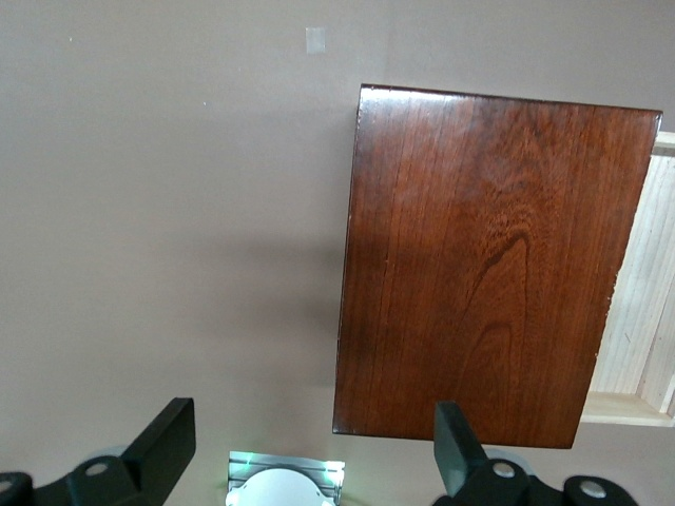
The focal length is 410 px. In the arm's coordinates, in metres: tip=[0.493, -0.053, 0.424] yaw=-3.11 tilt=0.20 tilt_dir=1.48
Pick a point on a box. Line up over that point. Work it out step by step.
Box: pixel (492, 264)
Going straight down, the gripper lands at: (340, 215)
Gap right in the image ~ 0.146 m
Gap up in the image ~ -0.010 m
Image right, in the arm's axes = (cos(yaw), sin(yaw)) = (cos(-3.11), sin(-3.11)) = (-1.000, -0.032)
Image up, in the arm's axes = (-sin(yaw), cos(yaw)) = (0.032, -1.000)
Move = gap right * image right + gap up * image up = 0.146 * (-1.000, -0.032) + (-0.010) * (0.032, -1.000) = (-0.146, 0.005) m
New position = tip + move = (0.493, -0.053) + (-0.146, 0.005) = (0.347, -0.048) m
Distance to move = sqrt((-0.146)**2 + 0.005**2) = 0.146 m
Lined up before moving (within 0.02 m)? 0.146 >= 0.02, so no
